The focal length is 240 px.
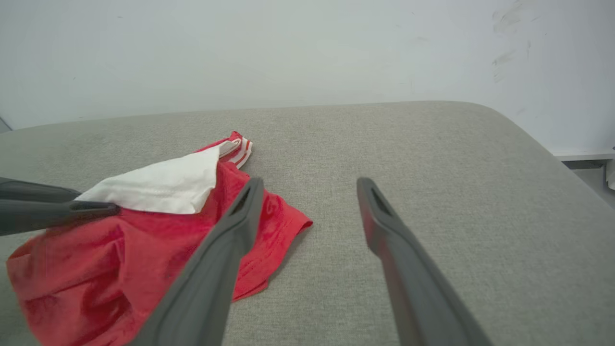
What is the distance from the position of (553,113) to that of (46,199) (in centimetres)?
98.4

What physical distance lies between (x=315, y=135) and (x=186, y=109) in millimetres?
445

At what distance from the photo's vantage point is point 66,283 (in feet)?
0.484

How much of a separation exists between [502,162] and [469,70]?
1.185 ft

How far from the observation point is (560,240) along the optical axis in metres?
0.210

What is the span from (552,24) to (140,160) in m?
0.834

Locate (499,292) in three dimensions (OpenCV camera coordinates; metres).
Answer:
(0.155, 0.098, 0.181)

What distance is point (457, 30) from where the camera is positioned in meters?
0.491

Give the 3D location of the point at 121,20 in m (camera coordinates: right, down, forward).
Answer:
(-0.399, -0.323, 0.487)

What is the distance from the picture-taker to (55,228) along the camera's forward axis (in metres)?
0.155

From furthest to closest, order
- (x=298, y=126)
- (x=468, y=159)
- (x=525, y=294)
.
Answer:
(x=298, y=126) > (x=468, y=159) > (x=525, y=294)

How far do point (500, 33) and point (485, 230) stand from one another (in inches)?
20.03

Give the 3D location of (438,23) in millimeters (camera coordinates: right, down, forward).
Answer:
(277, -309, 482)

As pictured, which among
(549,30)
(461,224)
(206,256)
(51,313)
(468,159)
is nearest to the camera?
(206,256)

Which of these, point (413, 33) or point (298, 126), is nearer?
point (298, 126)

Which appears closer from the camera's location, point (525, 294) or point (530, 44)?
point (525, 294)

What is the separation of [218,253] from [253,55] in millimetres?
548

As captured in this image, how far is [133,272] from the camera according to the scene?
0.507 ft

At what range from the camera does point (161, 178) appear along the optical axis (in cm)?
19.2

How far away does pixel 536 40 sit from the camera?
0.494 m

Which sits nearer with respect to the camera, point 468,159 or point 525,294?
point 525,294

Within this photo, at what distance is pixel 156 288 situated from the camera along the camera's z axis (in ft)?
0.513

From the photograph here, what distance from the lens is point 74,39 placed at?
0.511 meters
